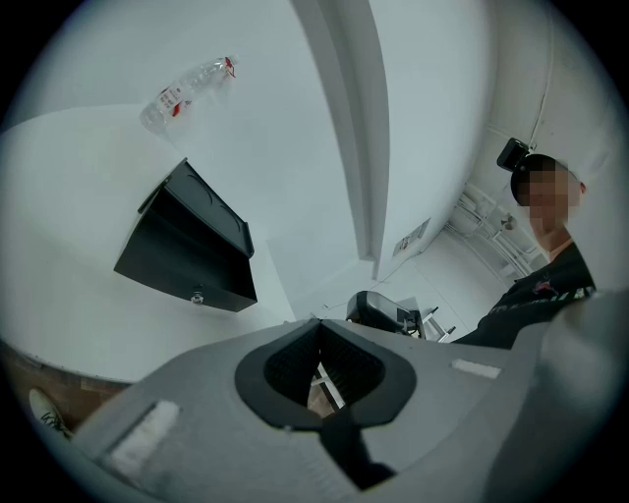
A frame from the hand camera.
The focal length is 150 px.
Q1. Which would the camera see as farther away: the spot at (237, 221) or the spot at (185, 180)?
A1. the spot at (237, 221)

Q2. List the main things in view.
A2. There is a black box, a clear plastic bottle, a white surface, a person in a dark cap, a shoe and a grey and black gripper.

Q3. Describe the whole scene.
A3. A wide round view shows a white room with a black lidded box and a clear plastic bottle on a white surface. A person in dark clothes and a dark cap is on the right, with the face blurred out. A grey gripper with black jaws fills the bottom of the view.

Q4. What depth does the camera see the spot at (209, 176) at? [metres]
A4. around 0.443 m

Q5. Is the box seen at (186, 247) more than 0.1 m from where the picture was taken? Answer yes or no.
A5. yes

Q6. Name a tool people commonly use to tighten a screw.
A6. A screwdriver

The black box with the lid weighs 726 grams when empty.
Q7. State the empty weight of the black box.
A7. 726 grams

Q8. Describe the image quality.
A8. The picture has strong fisheye distortion with dark corners, looks a little soft, and is fairly evenly lit.

